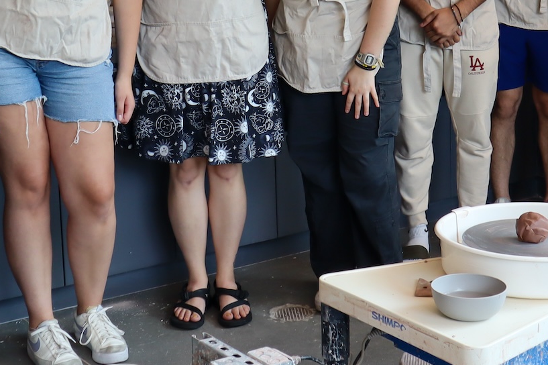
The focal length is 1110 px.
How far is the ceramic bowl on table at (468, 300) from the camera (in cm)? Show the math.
Edge pixels: (432, 296), (505, 296)
Physical size ≈ 13.6 cm
Size in the image = 505 − 432 = 73 px
Distance = focal length × physical size ÷ size in the image = 1110 × 13.6 ÷ 73 = 206.8 cm
